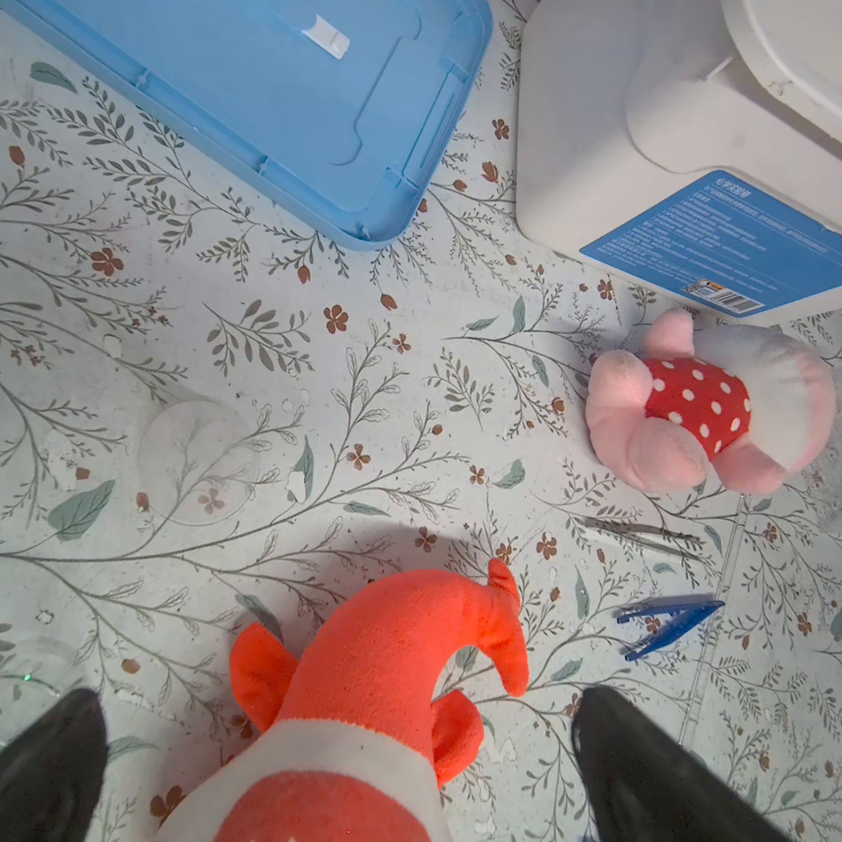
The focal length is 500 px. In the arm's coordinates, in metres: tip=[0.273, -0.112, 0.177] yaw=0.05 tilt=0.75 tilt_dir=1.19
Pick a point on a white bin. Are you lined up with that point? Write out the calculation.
White bin: at (786, 149)
Spot straight below the gripper: (215, 608)
Error right in the image ≈ 0.256 m
Error up in the image ≈ 0.212 m
Image right, in the arm's axes = (cos(yaw), sin(yaw)) = (cos(0.05), sin(0.05)) = (0.999, 0.050)
Image up, in the arm's axes = (-sin(yaw), cos(yaw)) = (-0.050, 0.999)
Move = error right × image right + error up × image up = 0.256 × (0.999, 0.050) + 0.212 × (-0.050, 0.999) = (0.245, 0.225) m
New position = tip + move = (0.273, -0.112) + (0.245, 0.225) = (0.518, 0.113) m
Distance to move = √(0.245² + 0.225²) = 0.333 m
Lined up (within 0.02 m)? 0.333 ≥ 0.02, so no
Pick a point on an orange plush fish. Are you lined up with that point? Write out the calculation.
Orange plush fish: at (322, 806)
Spot straight below the gripper: (215, 608)
Error right in the image ≈ 0.030 m
Error up in the image ≈ -0.057 m
Image right, in the arm's axes = (cos(yaw), sin(yaw)) = (cos(0.05), sin(0.05)) = (0.999, 0.050)
Image up, in the arm's axes = (-sin(yaw), cos(yaw)) = (-0.050, 0.999)
Move = error right × image right + error up × image up = 0.030 × (0.999, 0.050) + (-0.057) × (-0.050, 0.999) = (0.033, -0.055) m
New position = tip + move = (0.273, -0.112) + (0.033, -0.055) = (0.306, -0.167) m
Distance to move = √(0.033² + (-0.055)²) = 0.064 m
Lined up (within 0.02 m)? 0.064 ≥ 0.02, so no
